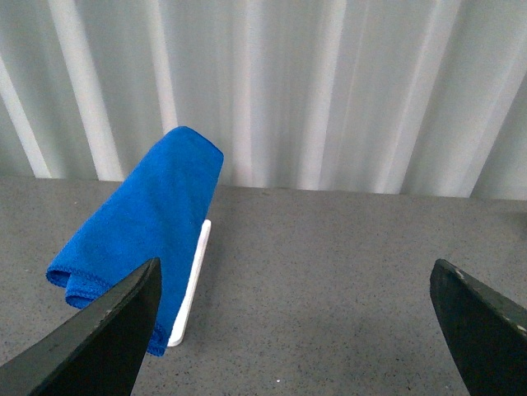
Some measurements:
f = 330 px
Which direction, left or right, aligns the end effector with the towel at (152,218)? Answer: Left.
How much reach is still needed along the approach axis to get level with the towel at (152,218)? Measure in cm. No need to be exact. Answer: 21 centimeters.
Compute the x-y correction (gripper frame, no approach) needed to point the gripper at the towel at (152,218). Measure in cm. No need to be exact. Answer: 12 centimeters left, 12 centimeters down.
